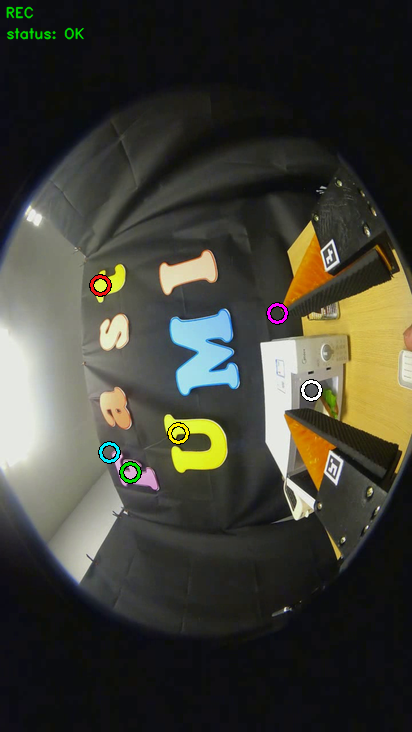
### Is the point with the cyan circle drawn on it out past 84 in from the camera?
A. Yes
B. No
B.

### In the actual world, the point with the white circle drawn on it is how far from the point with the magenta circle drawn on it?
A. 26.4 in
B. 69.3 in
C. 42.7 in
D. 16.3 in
D.

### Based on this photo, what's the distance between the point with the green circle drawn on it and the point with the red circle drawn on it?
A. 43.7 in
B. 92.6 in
A.

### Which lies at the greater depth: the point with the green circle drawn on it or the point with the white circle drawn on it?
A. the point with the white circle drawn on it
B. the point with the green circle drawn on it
B.

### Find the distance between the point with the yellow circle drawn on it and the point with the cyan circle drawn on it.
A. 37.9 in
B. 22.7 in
B.

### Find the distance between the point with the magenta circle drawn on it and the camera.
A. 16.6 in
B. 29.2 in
B.

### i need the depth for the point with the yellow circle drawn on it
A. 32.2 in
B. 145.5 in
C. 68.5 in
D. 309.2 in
A.

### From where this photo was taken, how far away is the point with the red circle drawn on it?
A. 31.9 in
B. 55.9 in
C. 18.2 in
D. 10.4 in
A.

